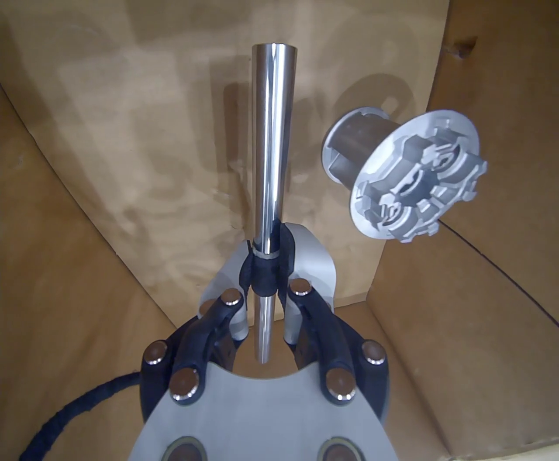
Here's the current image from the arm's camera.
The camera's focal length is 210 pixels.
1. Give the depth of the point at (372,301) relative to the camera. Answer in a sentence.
The point at (372,301) is at a depth of 23.5 centimeters.
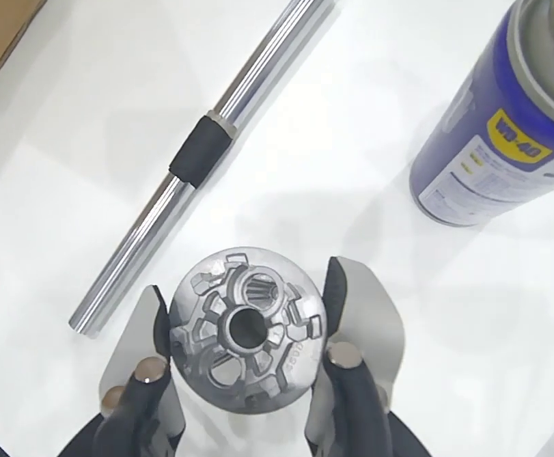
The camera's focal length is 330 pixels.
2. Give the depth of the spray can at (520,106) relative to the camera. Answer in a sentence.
The spray can at (520,106) is at a depth of 7.6 centimeters.
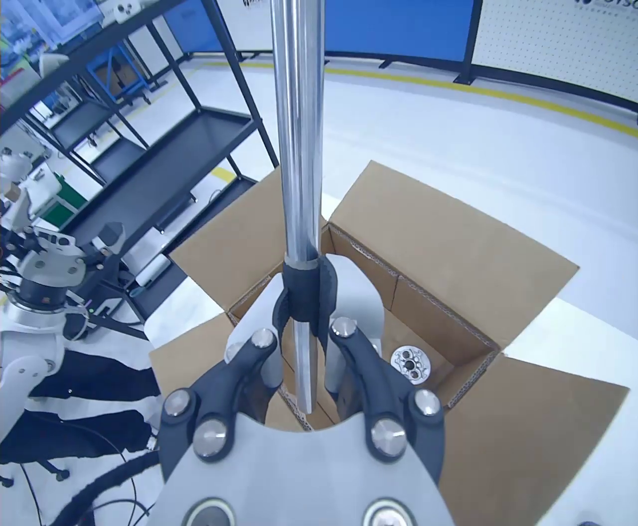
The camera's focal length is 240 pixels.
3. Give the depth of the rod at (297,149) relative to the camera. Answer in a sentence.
The rod at (297,149) is at a depth of 8.3 centimeters.
